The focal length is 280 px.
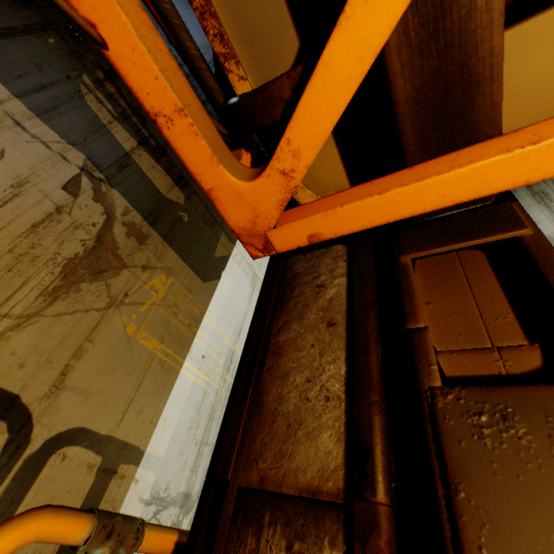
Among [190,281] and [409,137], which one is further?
[190,281]

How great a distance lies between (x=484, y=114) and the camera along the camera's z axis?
0.67 meters

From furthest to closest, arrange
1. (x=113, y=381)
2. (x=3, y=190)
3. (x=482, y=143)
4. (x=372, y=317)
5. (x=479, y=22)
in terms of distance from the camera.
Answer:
(x=113, y=381), (x=3, y=190), (x=372, y=317), (x=482, y=143), (x=479, y=22)

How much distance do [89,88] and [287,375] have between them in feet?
13.1

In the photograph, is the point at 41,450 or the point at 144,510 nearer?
the point at 41,450

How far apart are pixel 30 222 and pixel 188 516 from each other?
3526 millimetres

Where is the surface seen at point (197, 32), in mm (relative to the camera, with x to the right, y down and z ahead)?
(-1595, -4924, 5578)

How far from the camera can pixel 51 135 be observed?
2742 mm

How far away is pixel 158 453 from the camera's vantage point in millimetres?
3049

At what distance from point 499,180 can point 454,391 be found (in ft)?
1.85

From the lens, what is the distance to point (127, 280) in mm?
3141

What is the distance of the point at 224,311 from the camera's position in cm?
454

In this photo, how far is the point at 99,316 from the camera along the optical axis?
2797 mm

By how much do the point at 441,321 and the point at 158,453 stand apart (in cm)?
327

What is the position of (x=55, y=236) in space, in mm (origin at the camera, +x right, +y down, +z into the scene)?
(-2071, -377, 2594)

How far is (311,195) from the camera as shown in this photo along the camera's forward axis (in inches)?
46.7

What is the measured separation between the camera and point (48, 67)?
286cm

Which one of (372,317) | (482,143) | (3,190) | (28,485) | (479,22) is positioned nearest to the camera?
(479,22)

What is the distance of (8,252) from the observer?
2266 mm

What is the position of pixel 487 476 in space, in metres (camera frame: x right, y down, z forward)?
(0.48, 0.45, 0.63)

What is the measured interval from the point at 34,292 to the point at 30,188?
950mm

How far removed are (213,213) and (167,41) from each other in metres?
2.95

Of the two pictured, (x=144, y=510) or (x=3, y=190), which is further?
(x=144, y=510)
